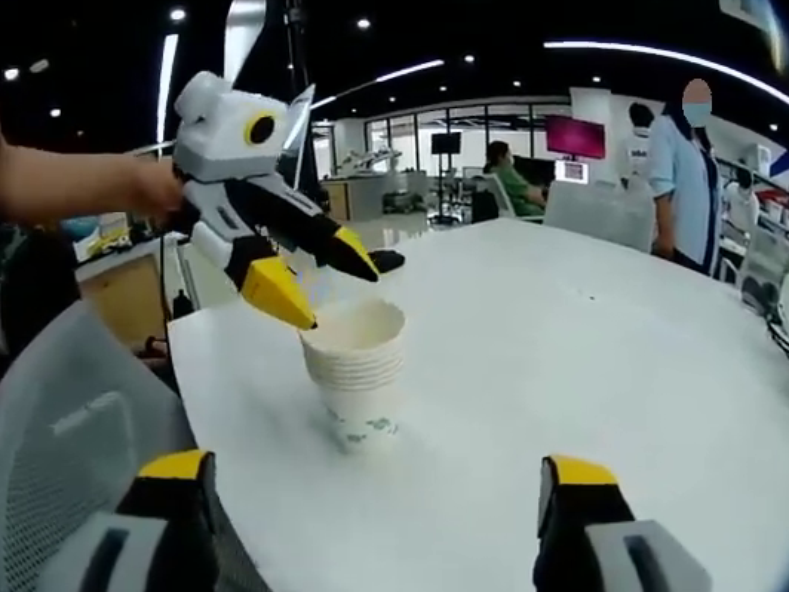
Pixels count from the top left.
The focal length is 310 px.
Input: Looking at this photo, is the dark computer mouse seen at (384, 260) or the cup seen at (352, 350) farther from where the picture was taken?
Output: dark computer mouse
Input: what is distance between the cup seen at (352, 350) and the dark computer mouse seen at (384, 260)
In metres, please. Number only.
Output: 0.472
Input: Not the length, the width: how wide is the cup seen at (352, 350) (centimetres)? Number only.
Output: 5.7
